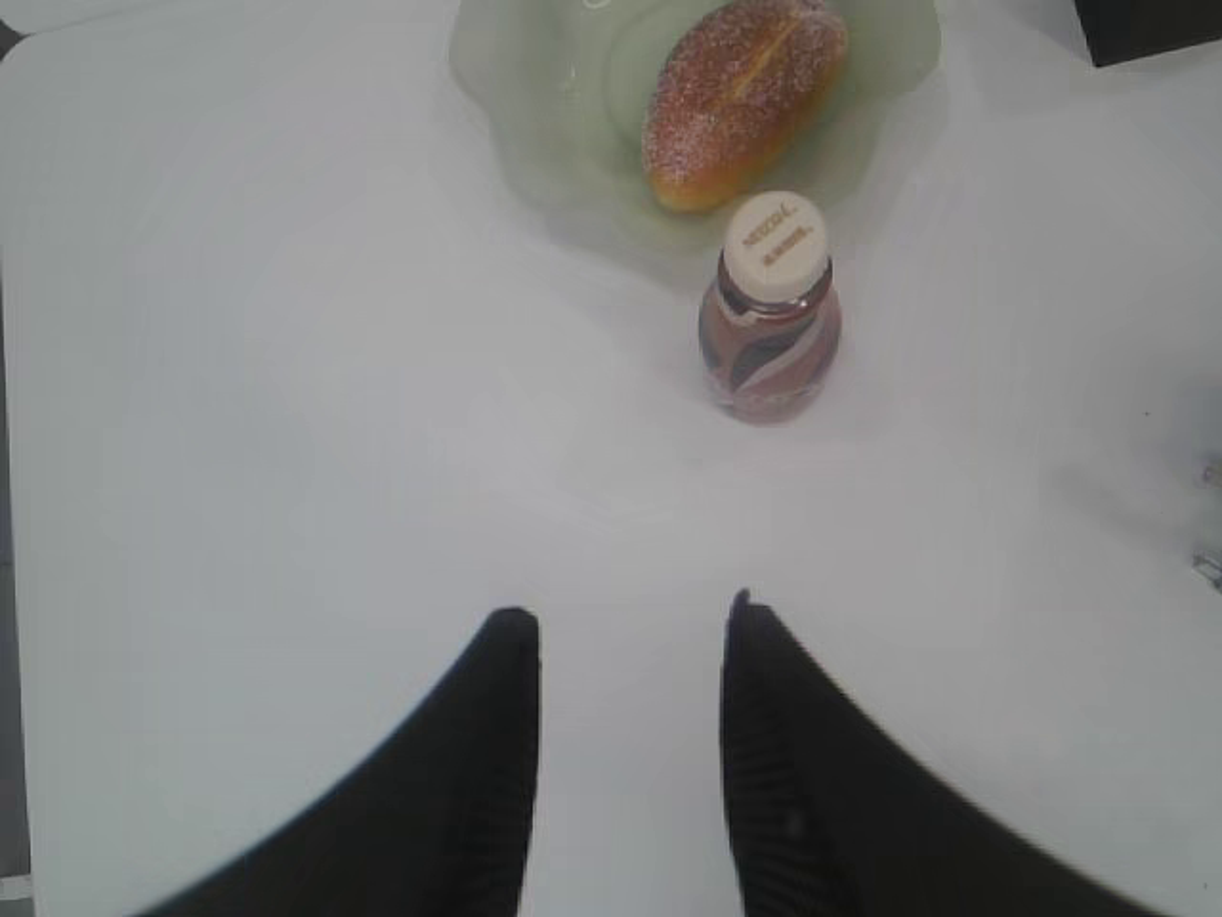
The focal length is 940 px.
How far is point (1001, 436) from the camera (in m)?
0.425
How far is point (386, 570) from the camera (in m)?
0.455
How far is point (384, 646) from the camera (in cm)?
44.9
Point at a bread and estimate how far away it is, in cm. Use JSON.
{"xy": [749, 77], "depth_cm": 40.5}
